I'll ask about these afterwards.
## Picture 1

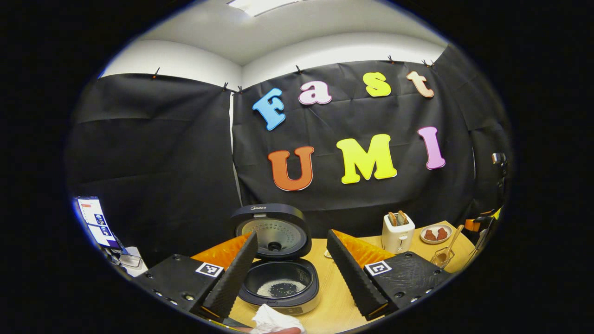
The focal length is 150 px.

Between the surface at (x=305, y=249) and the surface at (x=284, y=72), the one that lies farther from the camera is the surface at (x=284, y=72).
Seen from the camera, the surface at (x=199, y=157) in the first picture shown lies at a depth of 809mm.
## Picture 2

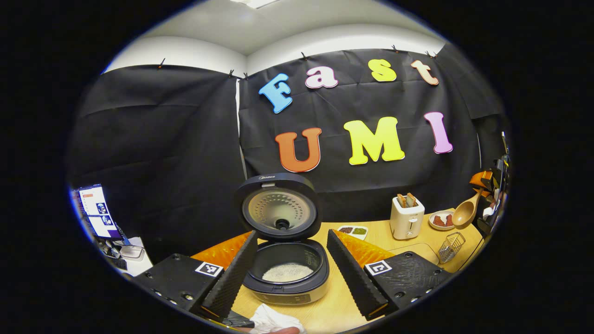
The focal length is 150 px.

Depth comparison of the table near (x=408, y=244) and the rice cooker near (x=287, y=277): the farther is the table.
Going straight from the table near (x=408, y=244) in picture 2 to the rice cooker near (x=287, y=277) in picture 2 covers 438mm.
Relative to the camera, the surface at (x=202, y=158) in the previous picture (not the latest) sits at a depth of 831mm.
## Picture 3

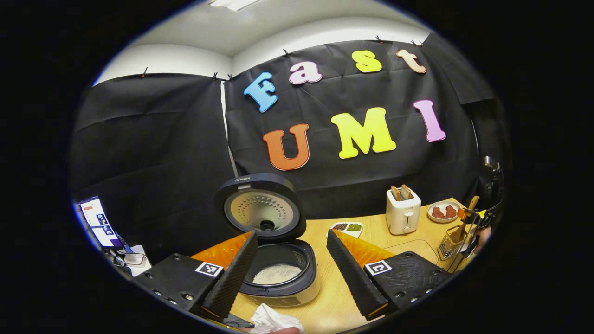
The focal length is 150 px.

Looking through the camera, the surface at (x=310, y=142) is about 813mm away.
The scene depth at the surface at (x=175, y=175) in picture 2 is 643mm.
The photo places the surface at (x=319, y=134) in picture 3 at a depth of 795mm.
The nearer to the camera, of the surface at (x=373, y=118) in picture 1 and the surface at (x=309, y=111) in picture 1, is the surface at (x=373, y=118) in picture 1.
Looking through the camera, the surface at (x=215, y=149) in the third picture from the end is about 920mm away.
